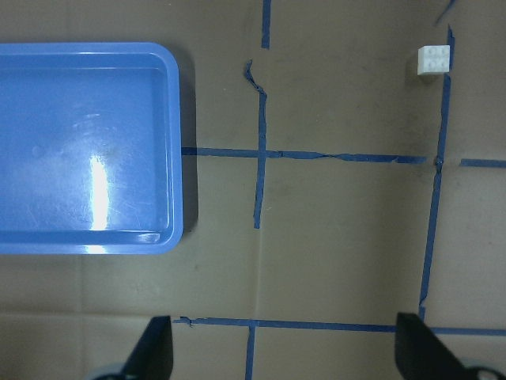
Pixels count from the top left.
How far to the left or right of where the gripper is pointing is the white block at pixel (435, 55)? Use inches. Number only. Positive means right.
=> +8.2
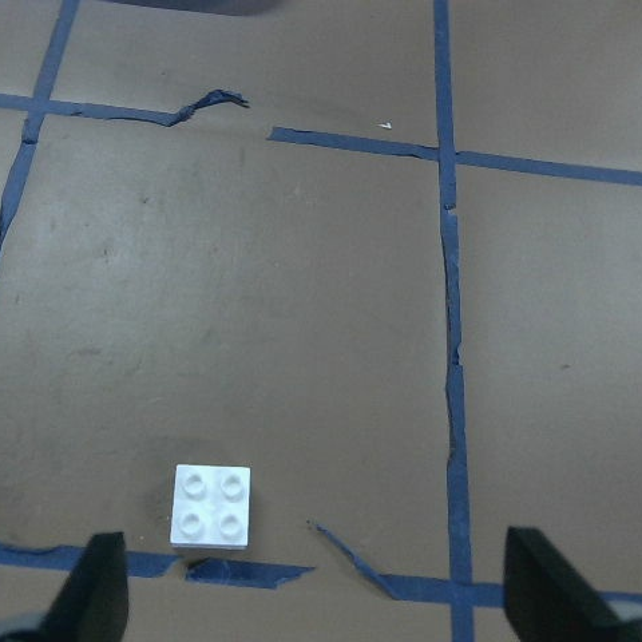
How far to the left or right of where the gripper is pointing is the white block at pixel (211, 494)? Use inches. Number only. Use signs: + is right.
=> -1.4
